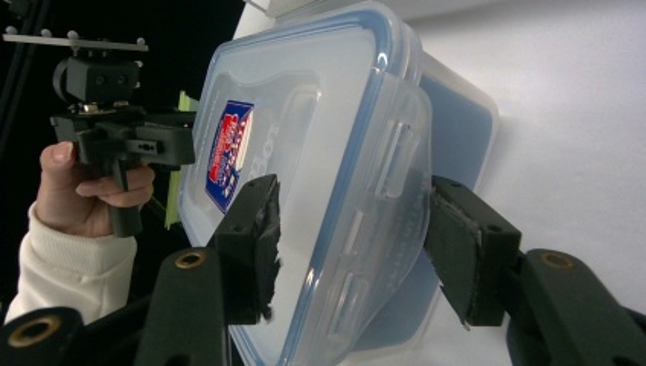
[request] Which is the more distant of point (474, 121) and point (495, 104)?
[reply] point (495, 104)
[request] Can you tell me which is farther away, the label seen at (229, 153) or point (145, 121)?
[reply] point (145, 121)
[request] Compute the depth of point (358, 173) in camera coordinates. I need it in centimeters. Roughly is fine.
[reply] 7cm
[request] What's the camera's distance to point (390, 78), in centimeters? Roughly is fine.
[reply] 7cm
